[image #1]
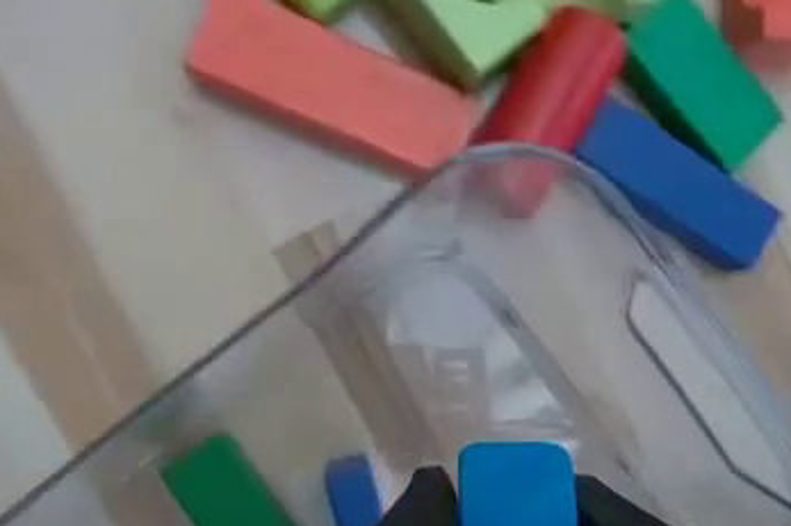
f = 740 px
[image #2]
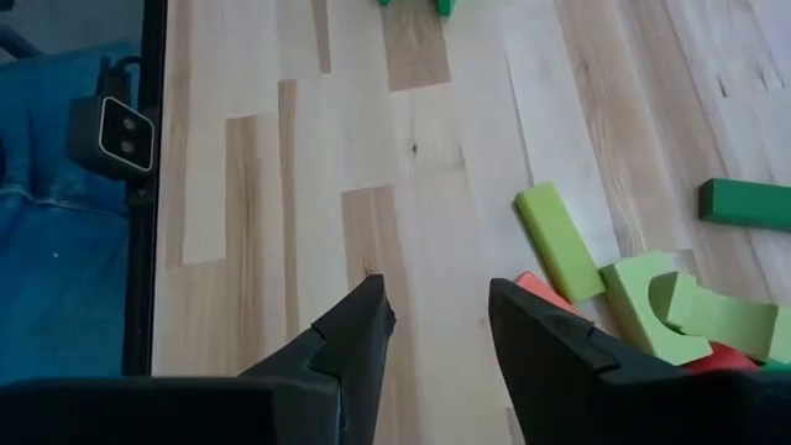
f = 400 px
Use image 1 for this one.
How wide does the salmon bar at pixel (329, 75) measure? 32 mm
